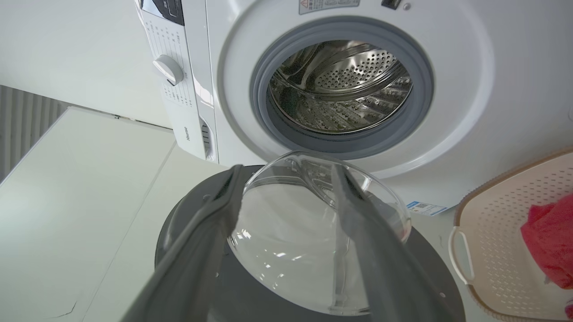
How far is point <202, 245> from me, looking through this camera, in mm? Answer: 70 millimetres
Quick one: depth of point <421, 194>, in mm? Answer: 615 millimetres
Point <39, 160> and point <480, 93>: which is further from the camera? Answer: point <39, 160>
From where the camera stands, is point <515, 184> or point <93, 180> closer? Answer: point <515, 184>
